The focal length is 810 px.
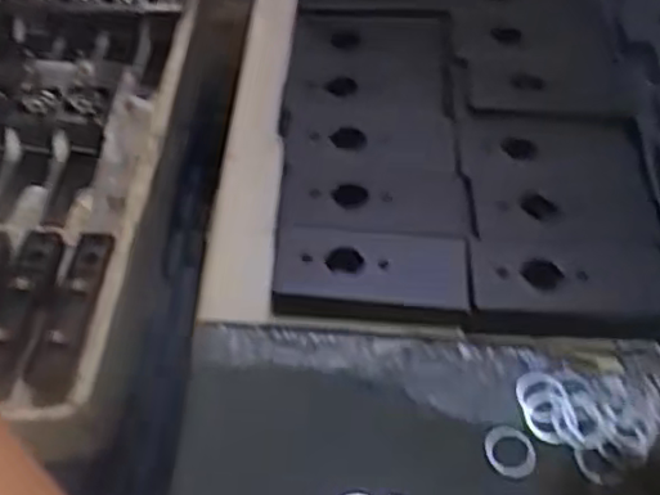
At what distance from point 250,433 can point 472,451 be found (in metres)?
0.112

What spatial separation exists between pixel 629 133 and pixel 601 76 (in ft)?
0.168

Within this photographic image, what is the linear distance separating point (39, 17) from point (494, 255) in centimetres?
63.5

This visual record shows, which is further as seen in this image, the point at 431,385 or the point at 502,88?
the point at 502,88

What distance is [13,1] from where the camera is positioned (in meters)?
0.860

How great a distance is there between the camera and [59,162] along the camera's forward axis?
774 mm

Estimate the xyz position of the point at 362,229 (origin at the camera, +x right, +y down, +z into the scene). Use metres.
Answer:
(0.018, -0.010, 0.460)

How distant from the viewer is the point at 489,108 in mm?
523

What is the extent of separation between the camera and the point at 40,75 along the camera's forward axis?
785 mm

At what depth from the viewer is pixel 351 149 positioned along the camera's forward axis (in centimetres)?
50.1

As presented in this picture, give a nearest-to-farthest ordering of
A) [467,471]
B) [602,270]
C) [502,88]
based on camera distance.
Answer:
[467,471] → [602,270] → [502,88]

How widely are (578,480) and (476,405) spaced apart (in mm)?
60

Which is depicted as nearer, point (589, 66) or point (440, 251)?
point (440, 251)

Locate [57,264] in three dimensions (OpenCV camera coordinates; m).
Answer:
(-0.225, 0.014, 0.658)

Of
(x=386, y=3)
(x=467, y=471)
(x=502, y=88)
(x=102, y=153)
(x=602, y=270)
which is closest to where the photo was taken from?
(x=467, y=471)

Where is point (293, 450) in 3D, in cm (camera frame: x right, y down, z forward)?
(-1.8, 10.2, 40.5)

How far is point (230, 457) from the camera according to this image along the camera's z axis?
15.82 inches

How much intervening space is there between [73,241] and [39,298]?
0.212 feet

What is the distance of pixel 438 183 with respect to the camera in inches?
18.99

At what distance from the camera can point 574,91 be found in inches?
20.39

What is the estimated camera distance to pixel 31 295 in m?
0.632

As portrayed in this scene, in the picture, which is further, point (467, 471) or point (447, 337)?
point (447, 337)

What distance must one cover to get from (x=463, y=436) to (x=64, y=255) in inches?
15.44
